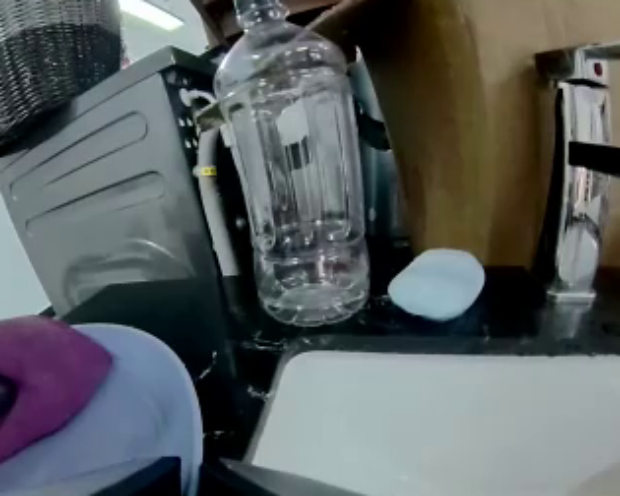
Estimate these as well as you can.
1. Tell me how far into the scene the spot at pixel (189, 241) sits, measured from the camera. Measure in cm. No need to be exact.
approx. 45 cm
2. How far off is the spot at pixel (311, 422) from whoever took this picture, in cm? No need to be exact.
approx. 15 cm
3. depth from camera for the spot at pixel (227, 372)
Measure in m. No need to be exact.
approx. 0.17 m
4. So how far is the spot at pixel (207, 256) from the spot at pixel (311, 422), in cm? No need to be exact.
approx. 36 cm
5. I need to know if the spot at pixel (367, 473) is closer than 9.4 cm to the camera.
nope
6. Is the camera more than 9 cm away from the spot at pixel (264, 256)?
yep
